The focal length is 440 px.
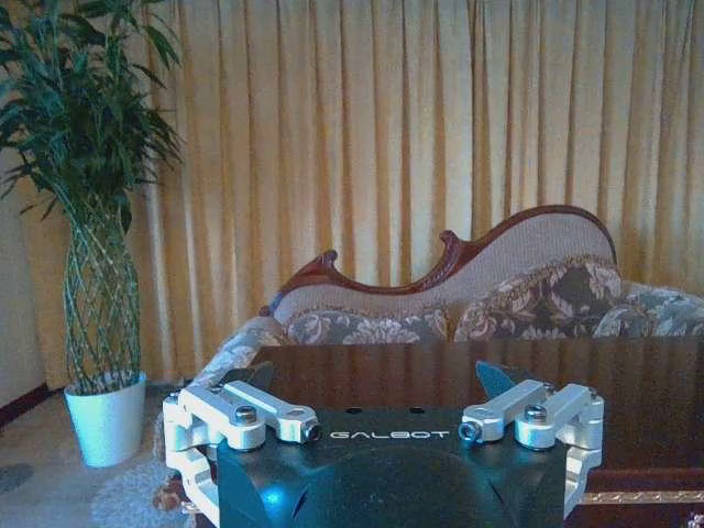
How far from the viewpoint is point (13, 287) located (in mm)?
2417

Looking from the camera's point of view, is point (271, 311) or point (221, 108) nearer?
point (271, 311)

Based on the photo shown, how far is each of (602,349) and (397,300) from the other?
3.994 ft

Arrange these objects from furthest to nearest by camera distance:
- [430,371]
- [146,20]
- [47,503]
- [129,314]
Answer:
[146,20], [129,314], [47,503], [430,371]

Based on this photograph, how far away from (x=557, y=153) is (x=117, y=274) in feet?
8.055

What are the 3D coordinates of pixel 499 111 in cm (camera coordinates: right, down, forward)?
(85.1, -92.0, 252.1)

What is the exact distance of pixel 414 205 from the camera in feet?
8.398

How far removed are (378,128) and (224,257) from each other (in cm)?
118.6

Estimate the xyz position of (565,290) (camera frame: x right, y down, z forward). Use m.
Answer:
(0.880, 0.090, 1.796)

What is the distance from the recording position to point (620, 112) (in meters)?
2.538

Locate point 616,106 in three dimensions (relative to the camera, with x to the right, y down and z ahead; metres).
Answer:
(1.544, -0.960, 2.533)

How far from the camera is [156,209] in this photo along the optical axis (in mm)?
2523

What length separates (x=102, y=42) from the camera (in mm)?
1862

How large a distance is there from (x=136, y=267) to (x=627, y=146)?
299.7cm

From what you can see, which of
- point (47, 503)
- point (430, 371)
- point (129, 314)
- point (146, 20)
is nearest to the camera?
point (430, 371)

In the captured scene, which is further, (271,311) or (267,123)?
(267,123)

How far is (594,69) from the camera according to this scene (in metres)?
2.505

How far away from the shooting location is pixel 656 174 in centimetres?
257.0

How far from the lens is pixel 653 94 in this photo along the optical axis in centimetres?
252.4

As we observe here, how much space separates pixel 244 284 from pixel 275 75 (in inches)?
48.14

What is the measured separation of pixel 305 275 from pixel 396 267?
2.437ft

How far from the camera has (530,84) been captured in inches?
99.04

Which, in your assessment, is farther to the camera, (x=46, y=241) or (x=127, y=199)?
(x=46, y=241)
